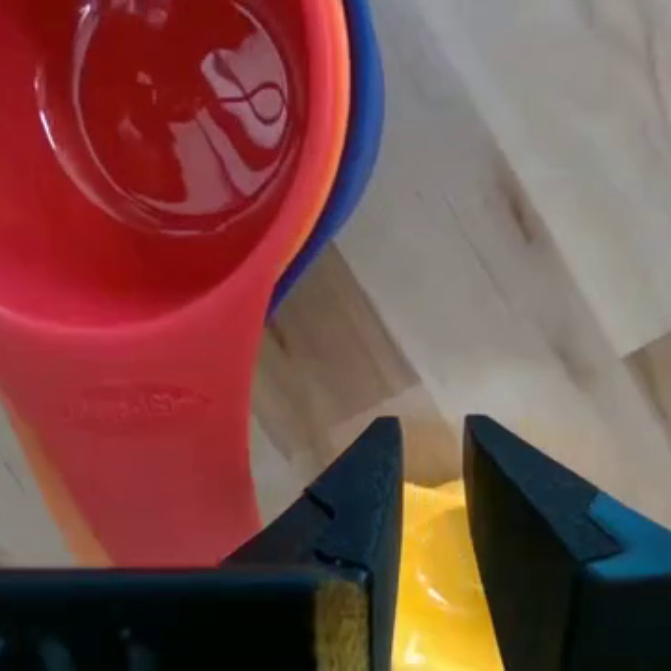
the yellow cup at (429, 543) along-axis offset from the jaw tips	2.5 centimeters
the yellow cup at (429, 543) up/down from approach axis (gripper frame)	down by 4.4 centimeters
